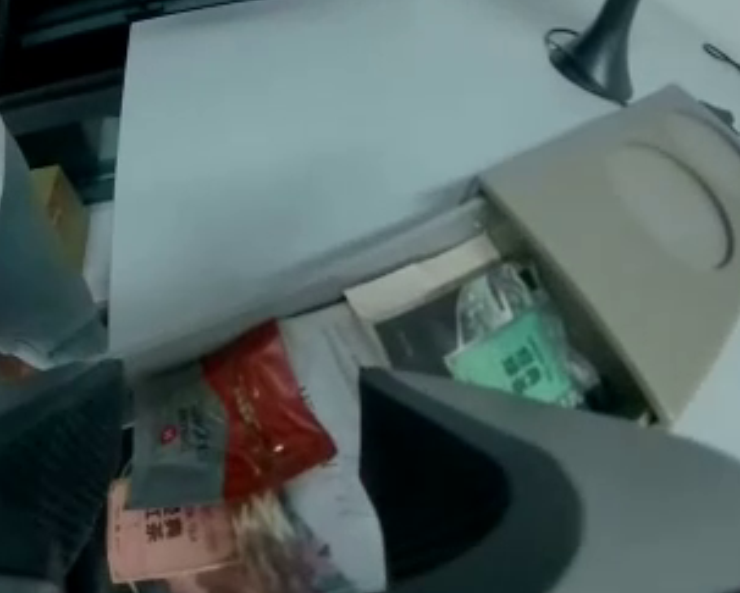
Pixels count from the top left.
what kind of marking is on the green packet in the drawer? it has dark printed characters on it.
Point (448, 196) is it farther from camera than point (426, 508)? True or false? True.
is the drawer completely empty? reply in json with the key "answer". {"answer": "no"}
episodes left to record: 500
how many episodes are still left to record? 500 episodes
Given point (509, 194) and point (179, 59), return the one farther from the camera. Point (179, 59).
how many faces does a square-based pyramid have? a square-based pyramid has five faces.
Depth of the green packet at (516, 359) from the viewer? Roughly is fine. 15 cm.
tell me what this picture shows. a gripper reaches over an open drawer holding several packets and other small items, next to a pale flat surface.
